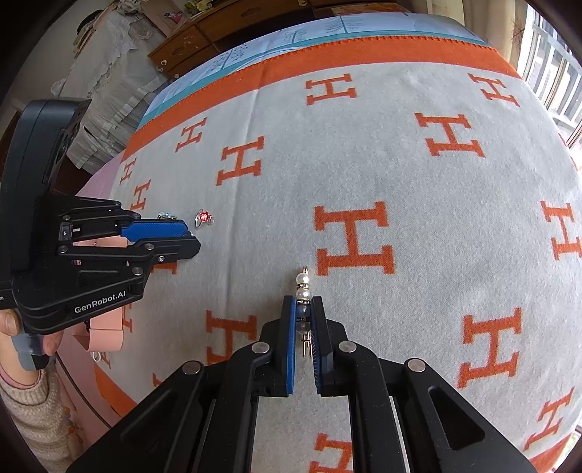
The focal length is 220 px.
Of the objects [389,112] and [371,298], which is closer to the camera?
[371,298]

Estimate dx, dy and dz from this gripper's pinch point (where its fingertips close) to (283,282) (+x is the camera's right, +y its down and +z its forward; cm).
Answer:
(-1.2, -1.6, 1.0)

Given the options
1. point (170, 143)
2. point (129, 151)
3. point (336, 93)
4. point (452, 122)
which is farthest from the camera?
point (129, 151)

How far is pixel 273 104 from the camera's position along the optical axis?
0.606ft

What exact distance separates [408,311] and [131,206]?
0.34 metres

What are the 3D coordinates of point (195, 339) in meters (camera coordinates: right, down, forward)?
(-0.085, 0.071, 0.154)

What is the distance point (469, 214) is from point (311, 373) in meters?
0.14

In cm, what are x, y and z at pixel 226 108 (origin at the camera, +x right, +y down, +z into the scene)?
(-8.8, -16.6, 21.2)

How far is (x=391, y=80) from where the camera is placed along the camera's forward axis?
14.8 centimetres

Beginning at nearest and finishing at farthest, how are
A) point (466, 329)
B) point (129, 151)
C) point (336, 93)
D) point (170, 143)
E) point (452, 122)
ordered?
1. point (466, 329)
2. point (452, 122)
3. point (336, 93)
4. point (170, 143)
5. point (129, 151)

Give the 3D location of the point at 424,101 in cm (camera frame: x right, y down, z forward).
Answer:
(10.2, -12.4, 13.3)

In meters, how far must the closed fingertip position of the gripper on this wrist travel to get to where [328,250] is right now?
0.04

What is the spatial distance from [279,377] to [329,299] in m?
0.07

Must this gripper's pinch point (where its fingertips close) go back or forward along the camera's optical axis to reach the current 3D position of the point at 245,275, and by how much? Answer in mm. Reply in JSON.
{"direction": "forward", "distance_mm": 21}

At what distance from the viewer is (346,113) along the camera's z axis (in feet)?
0.51

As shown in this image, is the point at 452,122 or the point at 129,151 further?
the point at 129,151

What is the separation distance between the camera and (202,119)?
0.737 ft

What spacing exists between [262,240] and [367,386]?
0.12 m

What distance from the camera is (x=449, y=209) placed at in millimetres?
114

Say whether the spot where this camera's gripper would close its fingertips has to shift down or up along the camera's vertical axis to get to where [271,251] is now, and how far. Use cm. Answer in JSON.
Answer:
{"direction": "up", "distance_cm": 3.5}

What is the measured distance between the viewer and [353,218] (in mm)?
134

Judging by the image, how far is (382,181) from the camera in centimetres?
13.2

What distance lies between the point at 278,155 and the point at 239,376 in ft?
0.51

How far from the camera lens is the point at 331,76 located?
0.562ft

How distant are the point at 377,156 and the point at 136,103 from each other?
4.874 feet

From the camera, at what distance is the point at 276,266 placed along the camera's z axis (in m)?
0.14

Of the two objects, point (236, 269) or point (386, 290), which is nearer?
point (386, 290)
